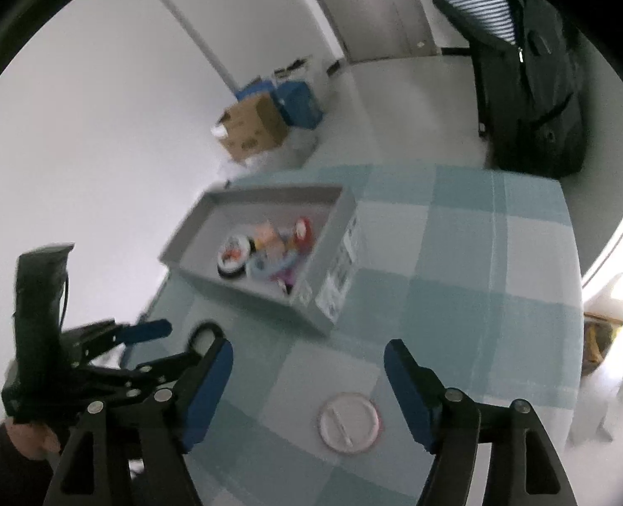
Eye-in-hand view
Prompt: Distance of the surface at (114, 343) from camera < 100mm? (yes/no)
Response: No.

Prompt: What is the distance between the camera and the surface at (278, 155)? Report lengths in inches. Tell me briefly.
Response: The surface at (278, 155) appears at a camera distance of 40.5in.

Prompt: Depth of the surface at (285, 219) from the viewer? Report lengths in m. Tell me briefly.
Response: The depth of the surface at (285, 219) is 0.251m.

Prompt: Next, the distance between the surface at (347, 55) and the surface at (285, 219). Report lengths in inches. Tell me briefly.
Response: The estimated distance from the surface at (285, 219) to the surface at (347, 55) is 96.7in.

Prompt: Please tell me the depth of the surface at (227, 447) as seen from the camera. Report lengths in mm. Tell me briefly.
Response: From where the picture was taken, the surface at (227, 447) is about 153mm away.

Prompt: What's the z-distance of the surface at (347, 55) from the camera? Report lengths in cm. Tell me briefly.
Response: From the lens, the surface at (347, 55) is about 186.2cm away.

